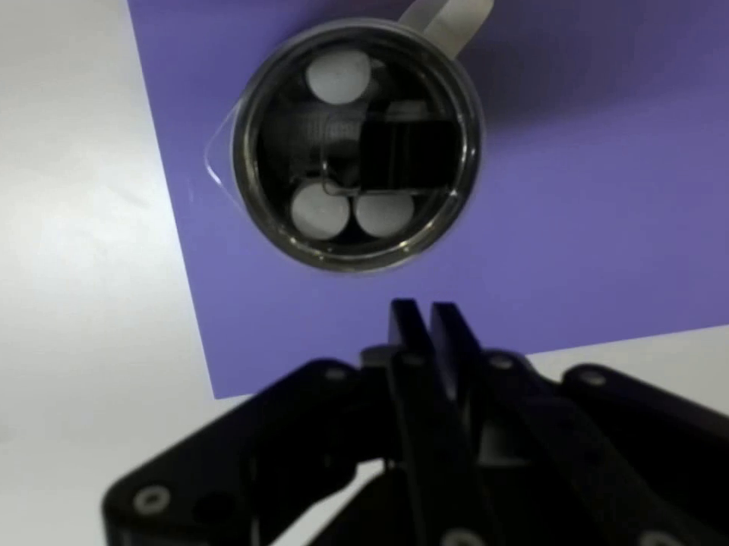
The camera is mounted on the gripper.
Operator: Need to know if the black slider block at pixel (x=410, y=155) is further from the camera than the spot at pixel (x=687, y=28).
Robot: Nope
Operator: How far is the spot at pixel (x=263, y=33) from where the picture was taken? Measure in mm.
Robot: I'd say 256 mm.
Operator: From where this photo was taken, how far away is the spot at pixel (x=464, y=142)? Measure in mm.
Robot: It's about 192 mm away.
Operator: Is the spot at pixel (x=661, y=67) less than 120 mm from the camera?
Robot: Nope
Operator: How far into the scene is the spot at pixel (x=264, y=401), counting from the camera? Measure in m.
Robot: 0.109 m.
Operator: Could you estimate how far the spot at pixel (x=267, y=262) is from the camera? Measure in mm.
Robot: Somewhere near 299 mm.
